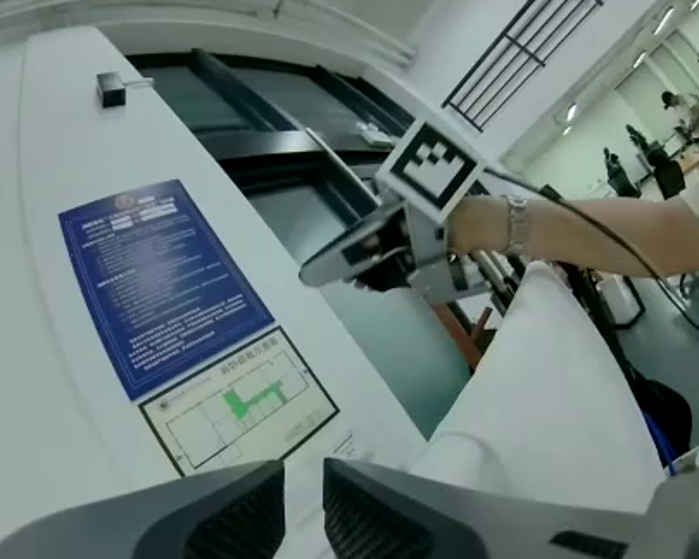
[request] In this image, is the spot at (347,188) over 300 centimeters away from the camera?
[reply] no
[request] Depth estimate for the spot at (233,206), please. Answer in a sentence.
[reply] The camera sees the spot at (233,206) at a depth of 61.8 centimeters.
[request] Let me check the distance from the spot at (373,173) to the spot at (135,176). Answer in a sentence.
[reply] The actual distance between the spot at (373,173) and the spot at (135,176) is close to 161.9 centimeters.
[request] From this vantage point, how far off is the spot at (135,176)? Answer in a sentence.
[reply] The distance between the lens and the spot at (135,176) is 51.5 centimeters.
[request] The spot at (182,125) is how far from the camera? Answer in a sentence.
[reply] Looking through the camera, the spot at (182,125) is about 71.7 centimeters away.
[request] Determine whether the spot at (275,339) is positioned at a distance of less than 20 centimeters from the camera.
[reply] no
